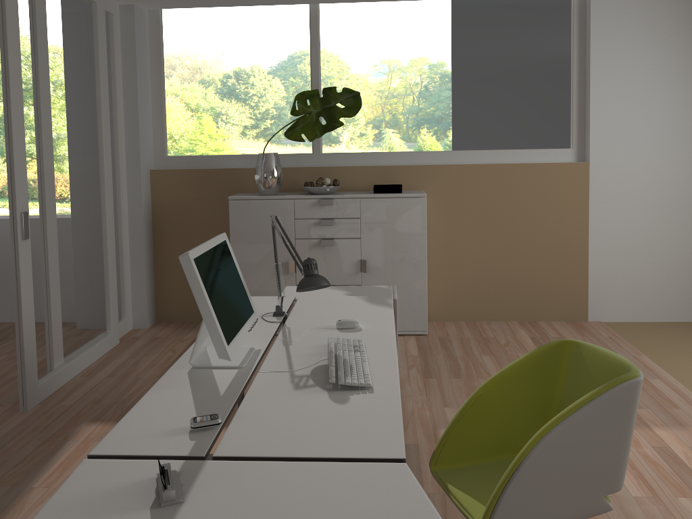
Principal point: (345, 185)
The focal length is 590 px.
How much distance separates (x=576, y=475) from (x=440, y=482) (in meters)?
0.40

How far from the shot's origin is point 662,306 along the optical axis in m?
4.83

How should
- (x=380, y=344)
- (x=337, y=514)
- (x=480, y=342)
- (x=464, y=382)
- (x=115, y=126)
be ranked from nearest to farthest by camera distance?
(x=337, y=514) < (x=380, y=344) < (x=464, y=382) < (x=480, y=342) < (x=115, y=126)

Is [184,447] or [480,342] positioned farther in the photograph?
[480,342]

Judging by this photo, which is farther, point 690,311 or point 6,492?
point 690,311

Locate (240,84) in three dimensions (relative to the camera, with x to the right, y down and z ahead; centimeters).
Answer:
(-89, -86, 502)

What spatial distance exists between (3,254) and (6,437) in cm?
249

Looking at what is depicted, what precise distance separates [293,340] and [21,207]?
1.94 metres

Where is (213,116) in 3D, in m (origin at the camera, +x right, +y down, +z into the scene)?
(-1.13, -0.59, 5.05)

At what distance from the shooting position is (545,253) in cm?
486

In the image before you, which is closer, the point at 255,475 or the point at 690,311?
the point at 255,475

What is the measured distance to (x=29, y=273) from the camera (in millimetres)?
3396

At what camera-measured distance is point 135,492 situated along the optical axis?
4.36 feet

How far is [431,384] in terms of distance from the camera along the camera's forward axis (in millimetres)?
3644

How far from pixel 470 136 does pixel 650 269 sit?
1.80 metres

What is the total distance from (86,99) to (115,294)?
1.46 m

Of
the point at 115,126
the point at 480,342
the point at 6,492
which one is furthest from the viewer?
the point at 115,126

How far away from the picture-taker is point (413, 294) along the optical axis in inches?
180

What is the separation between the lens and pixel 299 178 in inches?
194

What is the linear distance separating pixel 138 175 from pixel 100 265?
2.77 feet

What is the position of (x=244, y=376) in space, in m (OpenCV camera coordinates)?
(-0.34, 0.64, 2.00)

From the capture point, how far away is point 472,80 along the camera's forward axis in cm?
491

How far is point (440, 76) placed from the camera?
16.1 ft
